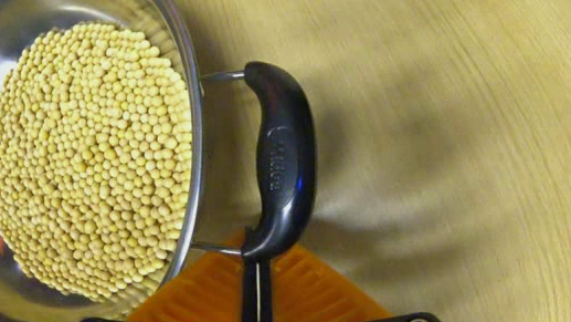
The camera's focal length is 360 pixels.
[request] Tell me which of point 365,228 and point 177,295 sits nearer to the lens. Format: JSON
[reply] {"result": "point 177,295"}
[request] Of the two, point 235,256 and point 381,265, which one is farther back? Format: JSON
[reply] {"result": "point 381,265"}
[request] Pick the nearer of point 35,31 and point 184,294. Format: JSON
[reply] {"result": "point 184,294"}
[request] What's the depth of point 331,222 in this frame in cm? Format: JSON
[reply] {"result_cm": 18.9}
